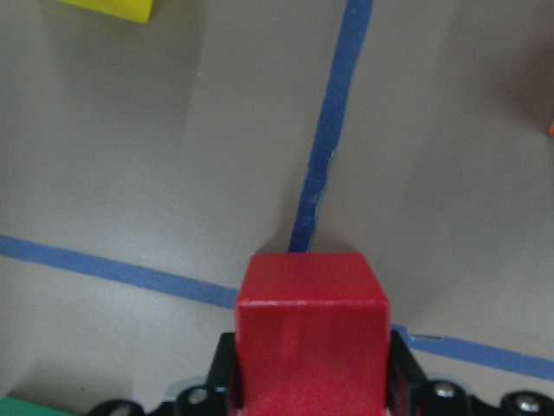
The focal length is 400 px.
depth at the surface at (492, 318):
17.3 cm.
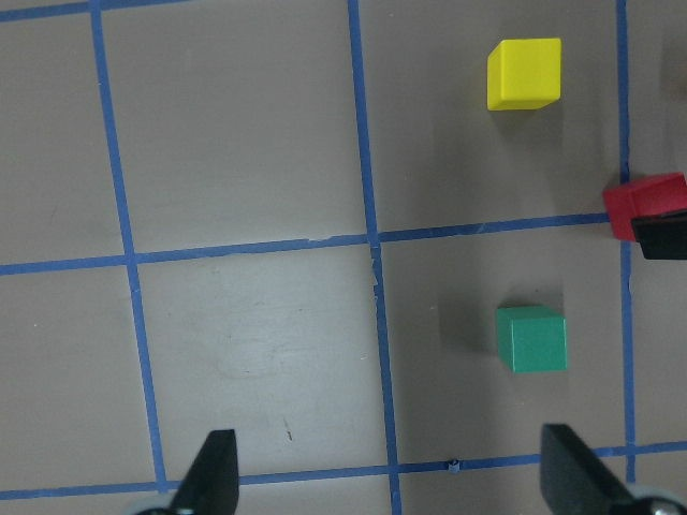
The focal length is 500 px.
depth at the surface at (468, 488):
51.3 cm.
